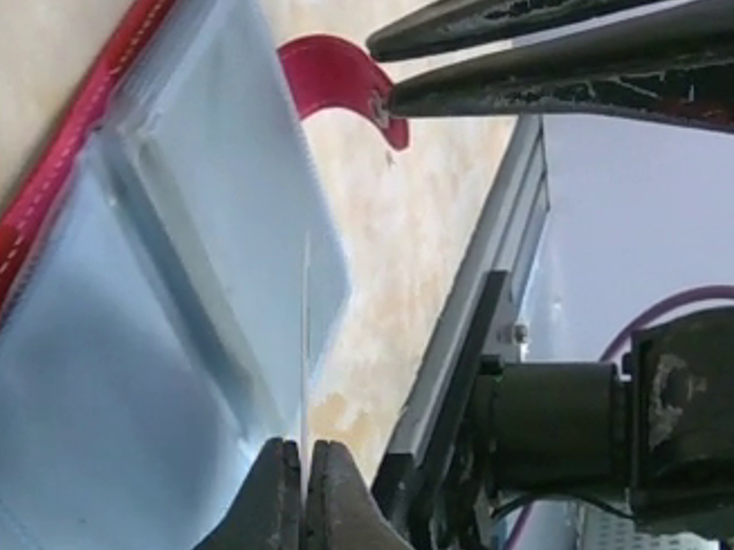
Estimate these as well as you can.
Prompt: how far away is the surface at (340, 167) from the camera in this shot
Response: about 29.9 cm

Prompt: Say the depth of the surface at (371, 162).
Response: about 33.0 cm

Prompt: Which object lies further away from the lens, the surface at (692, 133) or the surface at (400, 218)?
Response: the surface at (692, 133)

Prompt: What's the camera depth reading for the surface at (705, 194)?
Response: about 70.3 cm

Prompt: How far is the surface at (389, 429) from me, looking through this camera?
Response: about 34.6 cm

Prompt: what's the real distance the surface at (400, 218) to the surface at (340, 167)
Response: about 7.0 cm

